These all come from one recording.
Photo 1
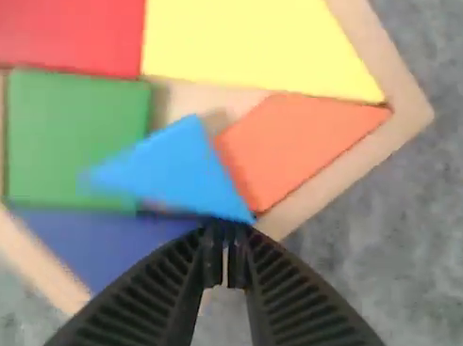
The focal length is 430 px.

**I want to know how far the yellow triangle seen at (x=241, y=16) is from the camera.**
11.9 centimeters.

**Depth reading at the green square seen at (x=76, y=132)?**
12.1 centimeters.

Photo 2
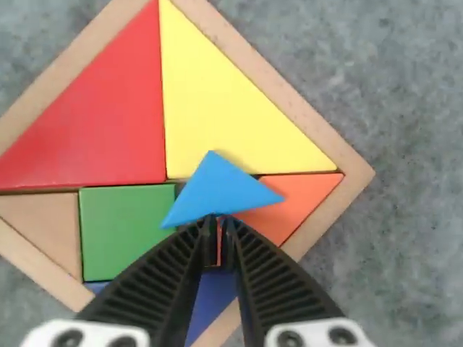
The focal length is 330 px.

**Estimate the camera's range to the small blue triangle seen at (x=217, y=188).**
13.1 centimeters.

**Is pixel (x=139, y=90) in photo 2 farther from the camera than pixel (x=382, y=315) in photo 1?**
No.

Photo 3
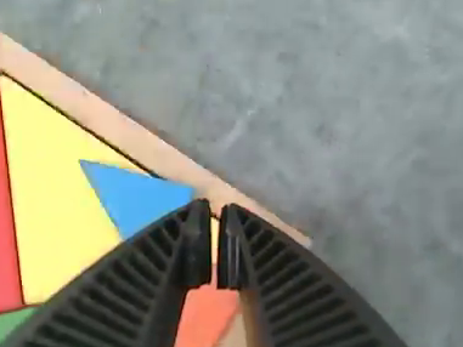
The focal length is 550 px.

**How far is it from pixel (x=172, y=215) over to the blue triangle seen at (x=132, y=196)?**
5.4 centimeters.

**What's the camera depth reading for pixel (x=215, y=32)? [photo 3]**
19.0 centimeters.

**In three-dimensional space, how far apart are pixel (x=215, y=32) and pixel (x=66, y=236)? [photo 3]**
8.4 centimeters.

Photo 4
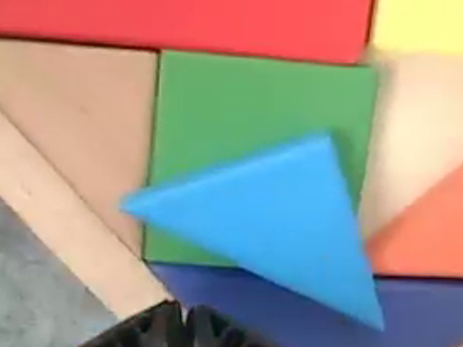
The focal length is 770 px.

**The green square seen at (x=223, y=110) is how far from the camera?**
12.8 centimeters.

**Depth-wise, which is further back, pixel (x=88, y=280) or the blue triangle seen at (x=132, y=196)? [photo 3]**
The blue triangle seen at (x=132, y=196).

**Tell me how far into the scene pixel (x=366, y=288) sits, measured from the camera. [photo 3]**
18.4 centimeters.

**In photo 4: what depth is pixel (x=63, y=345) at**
14.6 centimeters.

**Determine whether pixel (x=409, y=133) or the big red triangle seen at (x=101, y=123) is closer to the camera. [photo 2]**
The big red triangle seen at (x=101, y=123).

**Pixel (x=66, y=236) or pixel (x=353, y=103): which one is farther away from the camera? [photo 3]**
Pixel (x=353, y=103).

